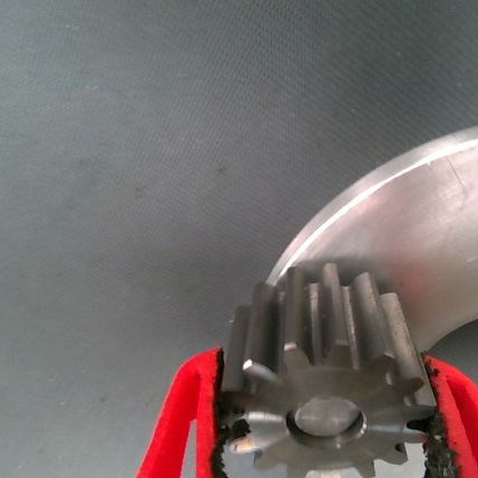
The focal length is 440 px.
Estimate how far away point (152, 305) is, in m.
0.115
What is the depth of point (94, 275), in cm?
11.0
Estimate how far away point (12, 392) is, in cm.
13.4
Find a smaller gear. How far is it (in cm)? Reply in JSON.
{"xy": [324, 381], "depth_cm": 7.9}
